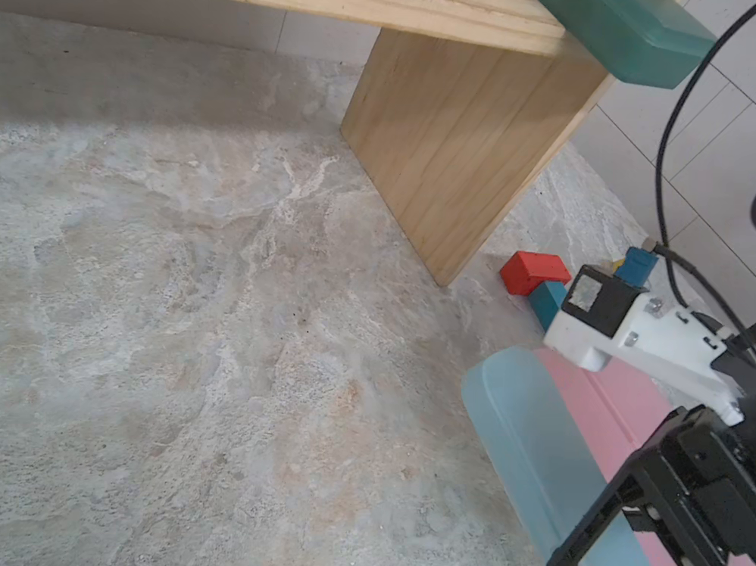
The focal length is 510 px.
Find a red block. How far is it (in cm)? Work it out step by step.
Location: (529, 270)
Edge pixels: (502, 279), (562, 261)
Span in the image = √((562 - 502)² + (279 - 261)²) = 63 px
Physical span ≈ 6.4 cm
Depth = focal length × physical span / span in the image = 510 × 6.4 / 63 = 51.8 cm
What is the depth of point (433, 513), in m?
0.319
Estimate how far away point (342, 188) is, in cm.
46.5
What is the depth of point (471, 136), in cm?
39.4
